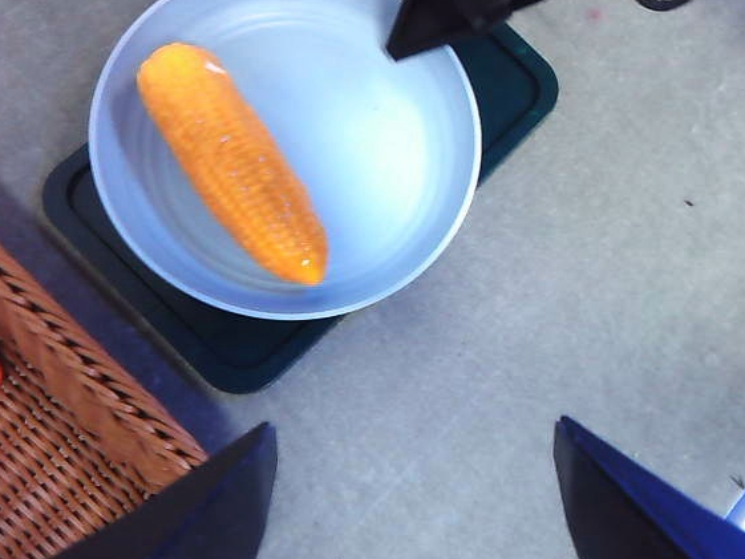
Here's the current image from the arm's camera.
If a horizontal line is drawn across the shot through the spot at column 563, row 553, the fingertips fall above it.
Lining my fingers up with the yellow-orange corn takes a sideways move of 9.1 centimetres left.
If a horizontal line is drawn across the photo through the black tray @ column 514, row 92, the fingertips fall below it.
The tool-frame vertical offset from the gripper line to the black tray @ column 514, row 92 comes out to 5.6 centimetres up.
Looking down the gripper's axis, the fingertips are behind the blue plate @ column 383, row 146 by 26.1 centimetres.
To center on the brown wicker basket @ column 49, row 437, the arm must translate left.
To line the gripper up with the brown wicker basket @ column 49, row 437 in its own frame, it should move 18.3 centimetres left and 10.1 centimetres down.
